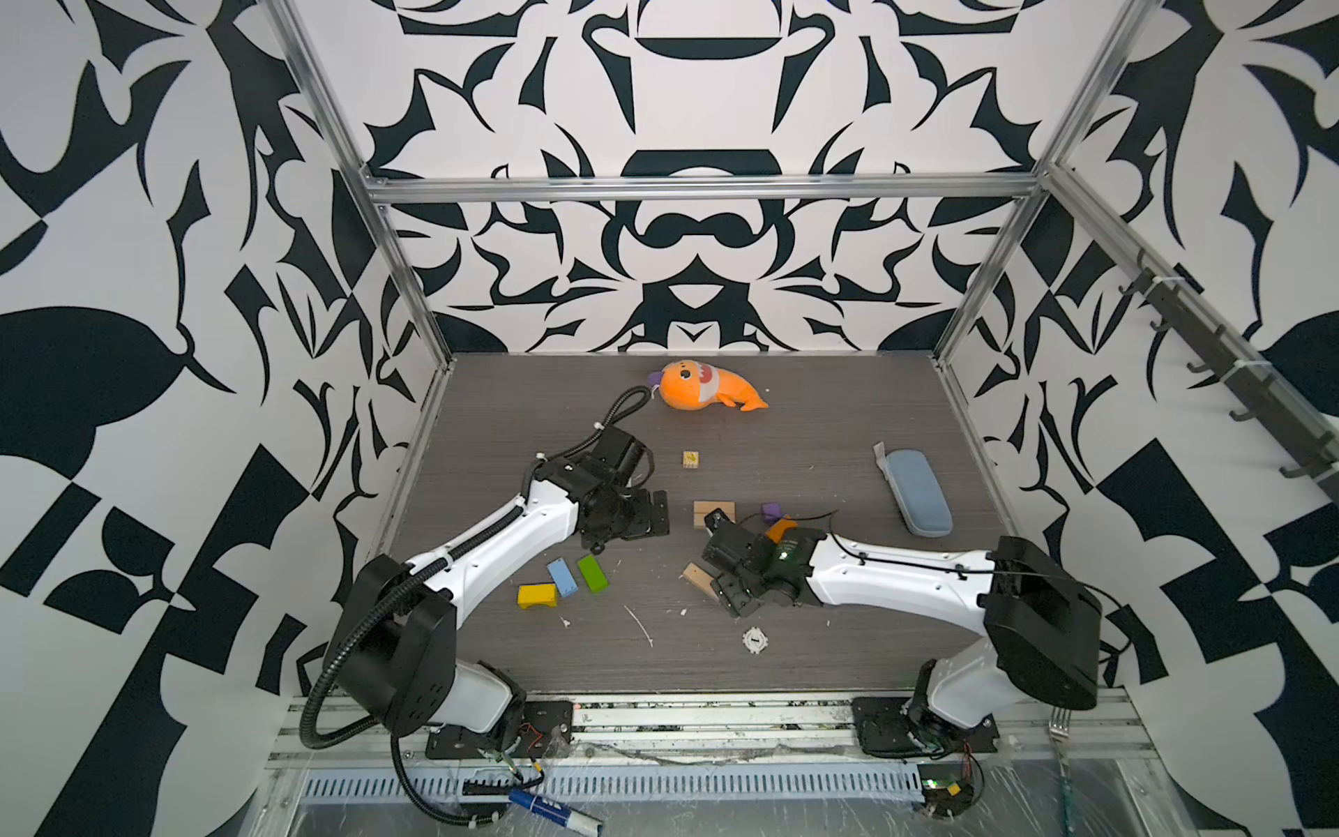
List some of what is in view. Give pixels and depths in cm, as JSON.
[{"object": "orange plush fish toy", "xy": [681, 385], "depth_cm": 107.3}, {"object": "white gear shaped piece", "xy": [754, 639], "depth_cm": 83.3}]
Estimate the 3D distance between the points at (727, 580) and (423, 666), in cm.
43.6
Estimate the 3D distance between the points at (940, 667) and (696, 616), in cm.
35.6
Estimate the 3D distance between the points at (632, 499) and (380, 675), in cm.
39.9
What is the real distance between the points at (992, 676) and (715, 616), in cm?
42.3
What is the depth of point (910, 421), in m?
1.13
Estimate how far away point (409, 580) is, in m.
0.43
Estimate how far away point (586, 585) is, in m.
0.88
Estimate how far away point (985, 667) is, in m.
0.54
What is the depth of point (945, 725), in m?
0.64
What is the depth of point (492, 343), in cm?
125.2
